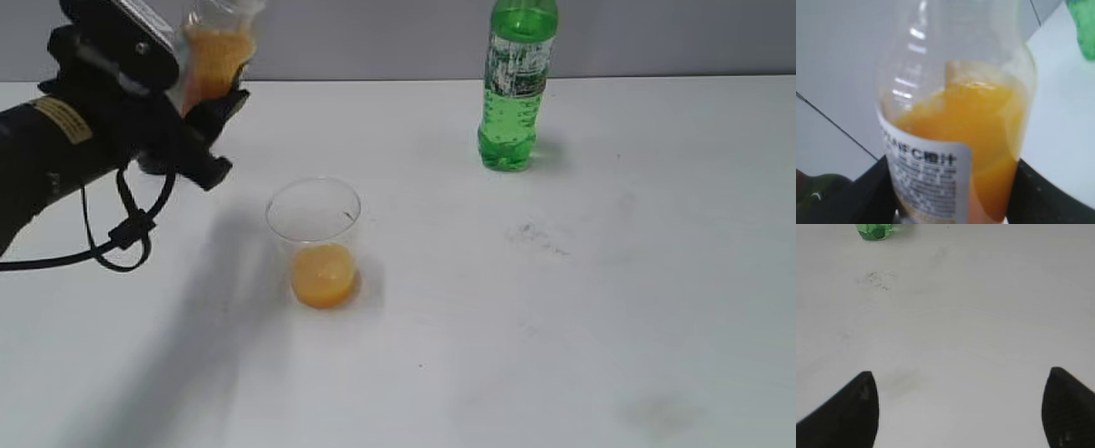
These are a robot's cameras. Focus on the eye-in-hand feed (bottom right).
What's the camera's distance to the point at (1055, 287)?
44.2 cm.
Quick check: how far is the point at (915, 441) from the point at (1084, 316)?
That's roughly 25.8 cm.
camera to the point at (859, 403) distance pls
It's 10.1 cm away.
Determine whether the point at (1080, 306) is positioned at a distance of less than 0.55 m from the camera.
yes
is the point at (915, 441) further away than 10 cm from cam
yes
